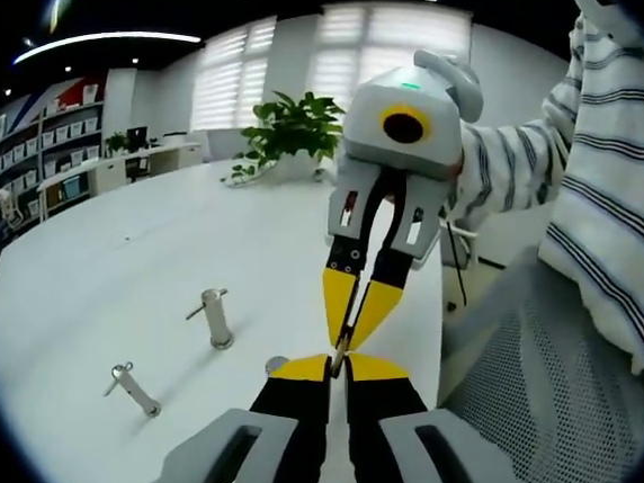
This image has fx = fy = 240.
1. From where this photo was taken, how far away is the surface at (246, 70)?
258.8 cm
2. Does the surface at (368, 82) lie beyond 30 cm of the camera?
nope
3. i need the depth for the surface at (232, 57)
259.2 cm
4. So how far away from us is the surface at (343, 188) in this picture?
16.0 cm
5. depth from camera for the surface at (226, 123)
301.6 cm
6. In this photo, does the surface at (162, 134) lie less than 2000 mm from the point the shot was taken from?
nope
